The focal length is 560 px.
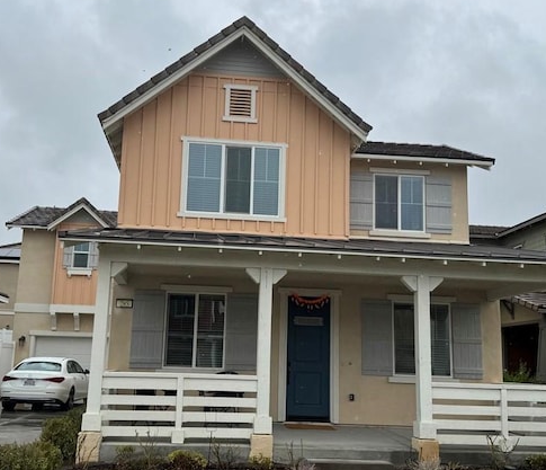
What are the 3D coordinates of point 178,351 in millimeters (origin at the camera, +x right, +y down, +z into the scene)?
(-1777, 2176, 10438)

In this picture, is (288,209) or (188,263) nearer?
(188,263)

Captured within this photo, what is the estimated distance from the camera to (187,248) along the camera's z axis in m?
8.66

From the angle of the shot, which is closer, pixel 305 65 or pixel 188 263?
pixel 188 263

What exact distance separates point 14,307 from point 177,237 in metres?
16.7

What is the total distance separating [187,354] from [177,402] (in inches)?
79.3

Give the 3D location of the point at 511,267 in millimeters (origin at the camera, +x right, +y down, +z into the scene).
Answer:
(3929, 541, 9328)

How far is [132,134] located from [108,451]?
5.56 m

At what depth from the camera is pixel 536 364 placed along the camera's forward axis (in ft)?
58.4

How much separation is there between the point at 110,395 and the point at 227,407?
77.2 inches

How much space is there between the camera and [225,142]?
10.7 metres

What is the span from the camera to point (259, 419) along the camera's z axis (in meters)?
8.30

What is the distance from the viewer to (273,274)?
8919 millimetres

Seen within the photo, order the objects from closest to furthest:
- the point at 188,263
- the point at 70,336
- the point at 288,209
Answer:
the point at 188,263 → the point at 288,209 → the point at 70,336

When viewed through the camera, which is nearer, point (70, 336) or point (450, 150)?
point (450, 150)

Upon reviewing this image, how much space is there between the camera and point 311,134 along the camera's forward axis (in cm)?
1090

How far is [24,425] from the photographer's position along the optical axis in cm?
1227

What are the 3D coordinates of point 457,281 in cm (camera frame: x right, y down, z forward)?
(335, 84, 1026)

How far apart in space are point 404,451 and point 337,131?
19.4 feet

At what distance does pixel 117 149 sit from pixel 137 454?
6095 mm

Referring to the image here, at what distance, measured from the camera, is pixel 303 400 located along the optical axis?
35.1 ft

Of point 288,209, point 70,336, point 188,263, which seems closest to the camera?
point 188,263

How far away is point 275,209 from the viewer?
10538 mm
